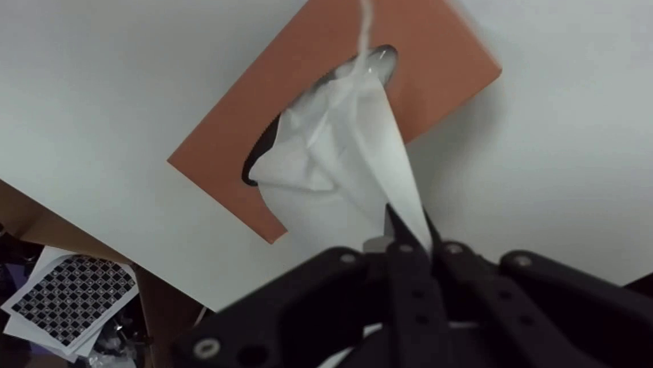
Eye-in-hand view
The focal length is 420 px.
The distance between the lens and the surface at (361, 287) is 12.1 cm.
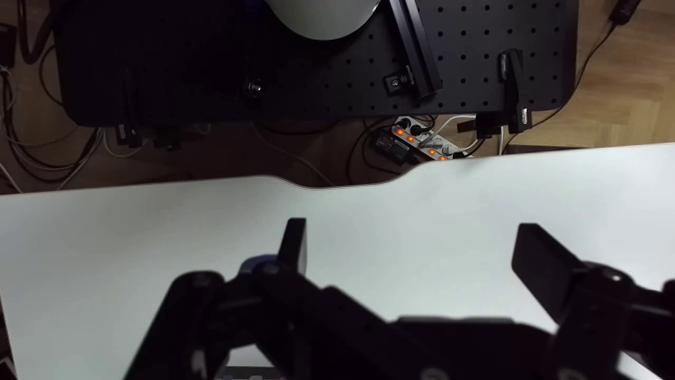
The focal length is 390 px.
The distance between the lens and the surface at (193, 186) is 63.0 cm.
